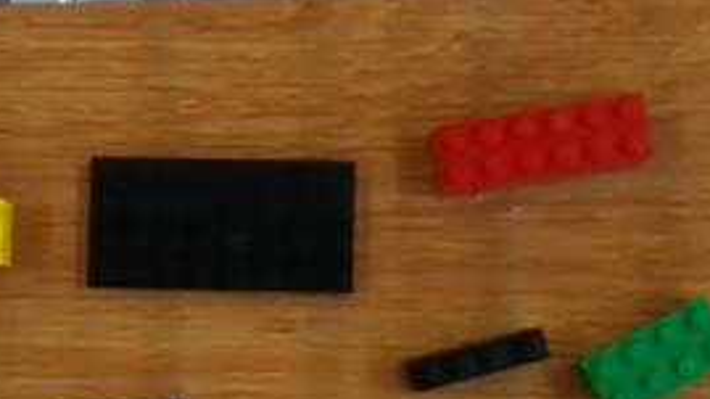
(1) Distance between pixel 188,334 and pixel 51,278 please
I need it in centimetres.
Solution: 4
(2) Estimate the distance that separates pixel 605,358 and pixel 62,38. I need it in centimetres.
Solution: 15
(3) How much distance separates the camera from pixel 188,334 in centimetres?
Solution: 28
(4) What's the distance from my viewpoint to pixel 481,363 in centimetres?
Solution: 27
